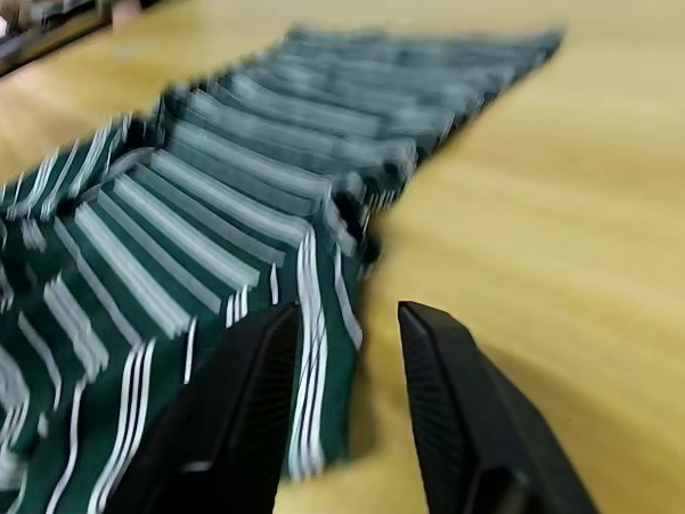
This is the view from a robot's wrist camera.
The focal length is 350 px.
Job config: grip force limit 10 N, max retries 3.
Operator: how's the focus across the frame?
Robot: Soft overall, blurrier toward the back
Operator: In this picture, how far from the camera is the striped cloth at 212,211, in centimeters? Reply in plain English.
Robot: It's 22.5 cm away.
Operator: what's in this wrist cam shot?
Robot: A crumpled dark green cloth with white stripes lies on a yellowish wooden surface, with two black gripper fingers in the foreground.
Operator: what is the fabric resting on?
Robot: The fabric is on a yellowish, wood-grained surface.
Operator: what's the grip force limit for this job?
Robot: 10 N
Operator: distance from camera to the point at 78,329, in centimeters? Reply in plain English.
Robot: About 18.3 cm from the camera.
